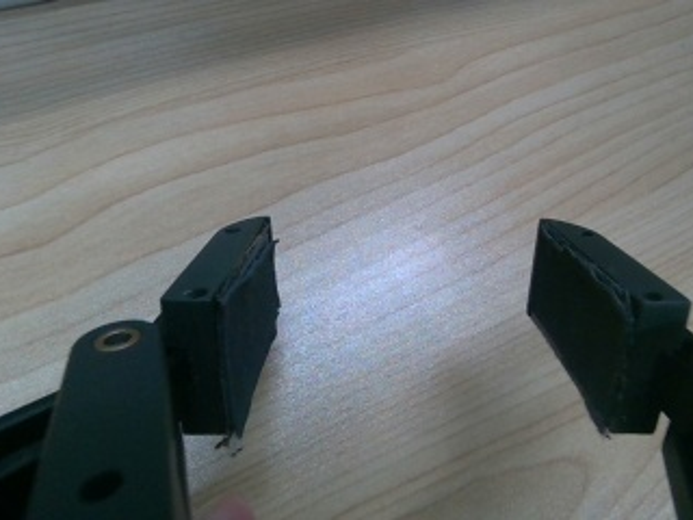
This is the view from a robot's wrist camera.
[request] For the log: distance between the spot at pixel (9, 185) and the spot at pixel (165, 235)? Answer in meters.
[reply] approx. 0.043m
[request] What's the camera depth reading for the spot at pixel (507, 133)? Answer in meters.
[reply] approx. 0.160m
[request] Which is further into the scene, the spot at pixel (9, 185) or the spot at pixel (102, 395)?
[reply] the spot at pixel (9, 185)
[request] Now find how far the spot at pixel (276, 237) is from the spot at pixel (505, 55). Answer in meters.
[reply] approx. 0.119m
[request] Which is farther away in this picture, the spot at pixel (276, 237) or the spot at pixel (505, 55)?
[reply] the spot at pixel (505, 55)
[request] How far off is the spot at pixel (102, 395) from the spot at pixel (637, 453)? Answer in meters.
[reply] approx. 0.124m
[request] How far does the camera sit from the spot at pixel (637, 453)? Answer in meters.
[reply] approx. 0.117m
